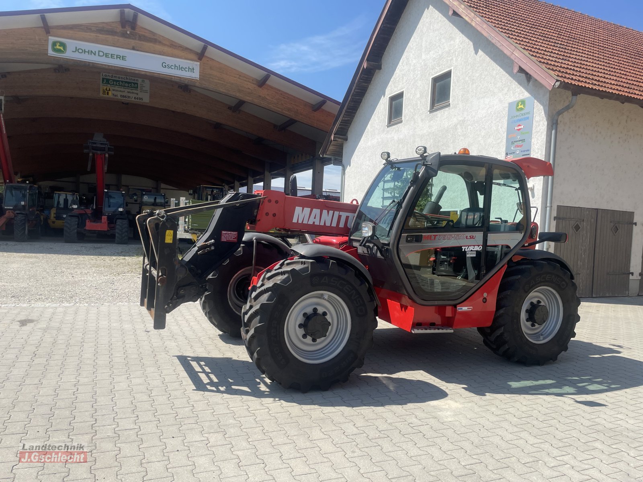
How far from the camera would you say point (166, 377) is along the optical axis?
4805 mm

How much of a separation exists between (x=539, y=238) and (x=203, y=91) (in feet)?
58.0

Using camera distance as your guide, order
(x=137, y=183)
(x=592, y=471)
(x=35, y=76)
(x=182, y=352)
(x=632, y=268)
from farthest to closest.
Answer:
(x=137, y=183)
(x=35, y=76)
(x=632, y=268)
(x=182, y=352)
(x=592, y=471)

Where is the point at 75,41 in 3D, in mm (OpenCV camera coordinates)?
(-7701, -6242, 15555)

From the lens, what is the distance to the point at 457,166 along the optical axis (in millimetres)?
5293

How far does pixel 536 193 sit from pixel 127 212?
904 inches

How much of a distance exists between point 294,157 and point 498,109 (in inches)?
682

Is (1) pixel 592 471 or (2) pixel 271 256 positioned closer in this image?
(1) pixel 592 471

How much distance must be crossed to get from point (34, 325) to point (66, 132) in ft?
79.9

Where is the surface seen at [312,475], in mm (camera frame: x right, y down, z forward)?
(-59, 1461, 3098)

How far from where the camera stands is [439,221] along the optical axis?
17.1ft

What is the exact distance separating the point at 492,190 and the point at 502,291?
1.13 m

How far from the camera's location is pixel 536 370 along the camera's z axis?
5.48m

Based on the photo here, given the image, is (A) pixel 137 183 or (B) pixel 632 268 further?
(A) pixel 137 183

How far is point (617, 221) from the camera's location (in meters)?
10.8

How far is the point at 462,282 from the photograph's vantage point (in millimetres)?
5332

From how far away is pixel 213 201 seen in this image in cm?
644

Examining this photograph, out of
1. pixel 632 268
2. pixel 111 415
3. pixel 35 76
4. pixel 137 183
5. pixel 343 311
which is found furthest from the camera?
pixel 137 183

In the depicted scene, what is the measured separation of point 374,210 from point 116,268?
9767 millimetres

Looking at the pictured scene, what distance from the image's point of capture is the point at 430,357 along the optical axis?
5805 millimetres

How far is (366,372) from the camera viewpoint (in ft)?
16.9

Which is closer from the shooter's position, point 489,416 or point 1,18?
point 489,416

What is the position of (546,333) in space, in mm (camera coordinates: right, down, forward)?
(2625, 1079, 5793)
